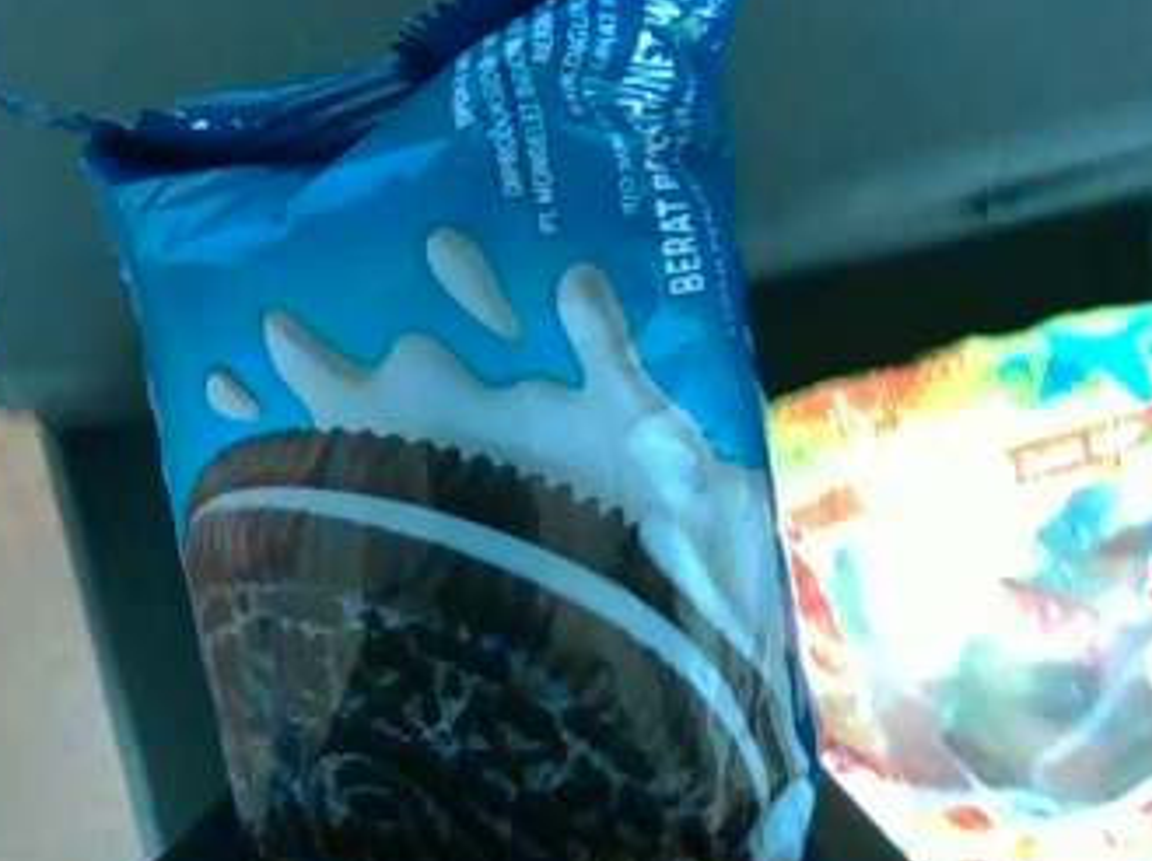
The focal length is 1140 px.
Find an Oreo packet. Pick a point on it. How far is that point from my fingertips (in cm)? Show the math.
Where the fingertips would meet: pixel (510, 827), depth ≈ 9.5 cm
Oreo packet: pixel (421, 232), depth ≈ 6.6 cm
Forward = object depth - fingertip depth = 6.6 - 9.5 = -2.9 cm
Right of the fingertips ≈ -0.5 cm
Down from the fingertips ≈ -4.5 cm
Distance = √(forward² + right² + down²) = √((-2.9)² + (-0.5)² + (-4.5)²) = 5.4 cm
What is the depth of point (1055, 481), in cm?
19.7
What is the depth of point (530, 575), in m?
0.064
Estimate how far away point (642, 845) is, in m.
0.064
